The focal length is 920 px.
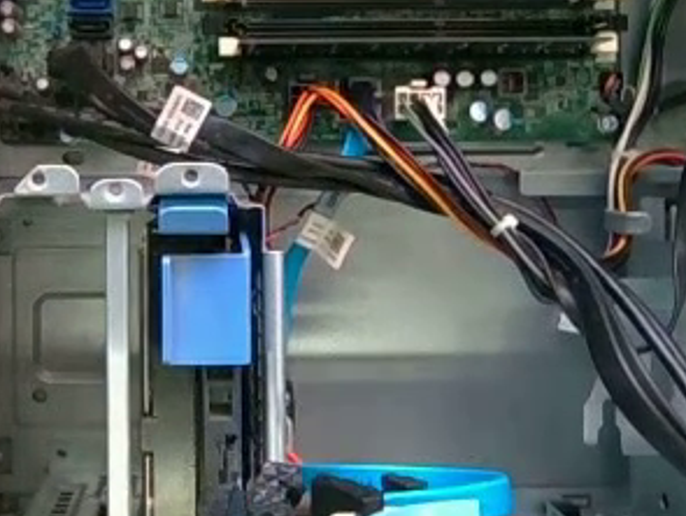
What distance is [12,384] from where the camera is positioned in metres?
0.358

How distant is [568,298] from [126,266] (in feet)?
0.509

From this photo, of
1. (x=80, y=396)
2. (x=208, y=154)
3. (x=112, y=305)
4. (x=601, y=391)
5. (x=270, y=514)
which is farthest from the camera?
(x=80, y=396)

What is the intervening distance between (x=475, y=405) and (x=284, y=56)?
0.530 ft

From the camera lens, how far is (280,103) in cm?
35.3

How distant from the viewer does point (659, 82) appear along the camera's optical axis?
14.70 inches

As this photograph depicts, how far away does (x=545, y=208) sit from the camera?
15.12 inches

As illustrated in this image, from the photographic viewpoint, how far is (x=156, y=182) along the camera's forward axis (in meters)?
0.212

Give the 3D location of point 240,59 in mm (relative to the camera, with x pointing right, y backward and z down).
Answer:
(-39, -348, -76)

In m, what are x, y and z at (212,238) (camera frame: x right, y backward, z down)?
(-0.031, -0.220, -0.005)

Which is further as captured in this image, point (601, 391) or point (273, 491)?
point (601, 391)

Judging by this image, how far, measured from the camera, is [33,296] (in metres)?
0.358

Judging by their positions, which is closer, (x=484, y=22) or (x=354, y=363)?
(x=484, y=22)

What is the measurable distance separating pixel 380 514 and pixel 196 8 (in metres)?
0.227

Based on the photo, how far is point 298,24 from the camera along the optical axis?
13.61 inches

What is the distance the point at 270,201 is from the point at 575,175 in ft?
0.447

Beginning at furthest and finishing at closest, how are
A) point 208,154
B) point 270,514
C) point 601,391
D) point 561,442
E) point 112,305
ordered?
point 561,442 → point 601,391 → point 208,154 → point 112,305 → point 270,514

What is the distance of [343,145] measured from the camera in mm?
353

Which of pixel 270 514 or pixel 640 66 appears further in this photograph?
pixel 640 66

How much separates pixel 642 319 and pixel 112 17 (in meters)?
0.210

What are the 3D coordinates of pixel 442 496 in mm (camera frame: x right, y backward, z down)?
(19, -194, 47)

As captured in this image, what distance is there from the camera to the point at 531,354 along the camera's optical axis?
0.396 metres

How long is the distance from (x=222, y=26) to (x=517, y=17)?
114mm
